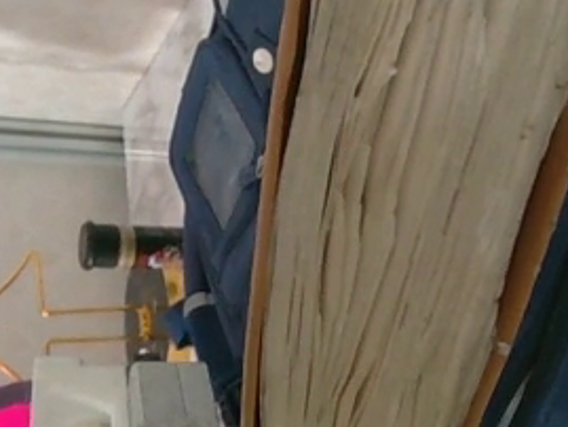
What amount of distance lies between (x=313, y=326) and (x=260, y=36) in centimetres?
44.1

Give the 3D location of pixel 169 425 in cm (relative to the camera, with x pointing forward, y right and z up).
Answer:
(23.4, -3.2, -6.0)

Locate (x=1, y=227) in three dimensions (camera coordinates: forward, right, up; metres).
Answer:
(0.962, -0.324, -0.016)

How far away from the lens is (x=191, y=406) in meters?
0.242

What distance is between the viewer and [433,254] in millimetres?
64

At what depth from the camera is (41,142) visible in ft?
3.276

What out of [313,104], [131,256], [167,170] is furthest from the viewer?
[167,170]

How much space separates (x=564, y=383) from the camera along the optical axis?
255 mm

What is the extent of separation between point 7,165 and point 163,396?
81.0cm

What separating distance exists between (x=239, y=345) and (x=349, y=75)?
0.482 meters

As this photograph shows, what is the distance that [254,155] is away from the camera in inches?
20.27

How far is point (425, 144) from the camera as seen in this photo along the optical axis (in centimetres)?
6.3

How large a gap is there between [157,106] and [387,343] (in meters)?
0.828

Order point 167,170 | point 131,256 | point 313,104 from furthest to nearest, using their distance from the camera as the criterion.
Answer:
point 167,170
point 131,256
point 313,104

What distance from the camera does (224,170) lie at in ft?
1.818

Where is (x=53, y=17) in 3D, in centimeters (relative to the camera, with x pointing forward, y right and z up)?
(79.3, -21.7, 18.4)

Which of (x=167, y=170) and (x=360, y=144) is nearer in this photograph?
(x=360, y=144)

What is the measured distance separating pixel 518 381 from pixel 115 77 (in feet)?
2.426

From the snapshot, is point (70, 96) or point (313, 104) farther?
point (70, 96)

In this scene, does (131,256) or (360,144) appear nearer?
(360,144)

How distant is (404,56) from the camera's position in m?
0.062

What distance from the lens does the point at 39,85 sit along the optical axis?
916 mm
